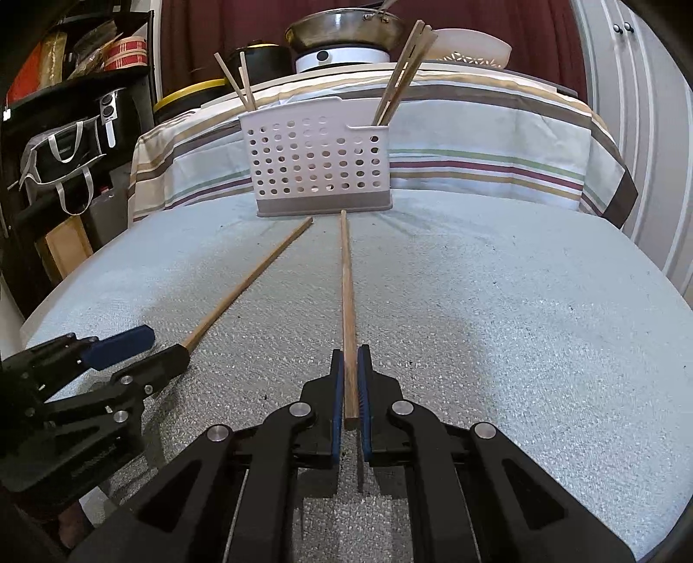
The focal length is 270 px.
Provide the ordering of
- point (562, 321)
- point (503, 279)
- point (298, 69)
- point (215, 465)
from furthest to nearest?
point (298, 69), point (503, 279), point (562, 321), point (215, 465)

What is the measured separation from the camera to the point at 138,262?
0.920ft

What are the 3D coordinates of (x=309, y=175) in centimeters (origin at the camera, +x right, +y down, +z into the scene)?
(-4.8, -14.3, 30.1)

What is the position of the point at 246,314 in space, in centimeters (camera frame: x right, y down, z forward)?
(-7.2, 1.6, 17.6)

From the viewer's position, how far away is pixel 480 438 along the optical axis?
6.0 cm

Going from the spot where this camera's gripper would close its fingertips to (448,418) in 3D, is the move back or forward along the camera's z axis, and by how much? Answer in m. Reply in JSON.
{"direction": "back", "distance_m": 0.024}

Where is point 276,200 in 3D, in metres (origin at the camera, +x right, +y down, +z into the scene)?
(-0.096, -0.122, 0.329)

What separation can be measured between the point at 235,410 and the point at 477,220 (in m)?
0.299

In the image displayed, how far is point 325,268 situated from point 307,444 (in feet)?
0.527

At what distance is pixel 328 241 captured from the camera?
254mm

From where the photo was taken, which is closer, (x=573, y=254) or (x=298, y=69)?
(x=573, y=254)

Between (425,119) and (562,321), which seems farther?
(425,119)

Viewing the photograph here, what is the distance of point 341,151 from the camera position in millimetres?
282

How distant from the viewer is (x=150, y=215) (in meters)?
0.496

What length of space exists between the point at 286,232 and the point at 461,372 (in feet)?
0.756

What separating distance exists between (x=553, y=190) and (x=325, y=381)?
20.64 inches

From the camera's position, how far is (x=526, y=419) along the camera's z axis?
0.094m

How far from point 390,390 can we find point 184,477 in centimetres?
7.3

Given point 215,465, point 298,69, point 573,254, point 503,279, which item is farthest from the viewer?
point 298,69

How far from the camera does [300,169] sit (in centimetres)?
29.6

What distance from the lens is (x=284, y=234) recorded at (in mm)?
278

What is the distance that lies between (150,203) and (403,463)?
92.1cm

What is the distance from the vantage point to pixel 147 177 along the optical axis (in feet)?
1.983

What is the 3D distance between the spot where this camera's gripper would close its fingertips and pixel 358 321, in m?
0.037

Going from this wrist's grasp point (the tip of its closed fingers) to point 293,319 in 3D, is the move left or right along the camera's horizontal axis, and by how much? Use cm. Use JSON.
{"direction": "left", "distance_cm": 3.7}

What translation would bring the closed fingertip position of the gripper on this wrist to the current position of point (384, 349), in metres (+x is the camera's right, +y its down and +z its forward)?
(0.018, -0.005, 0.013)

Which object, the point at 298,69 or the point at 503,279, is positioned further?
the point at 298,69
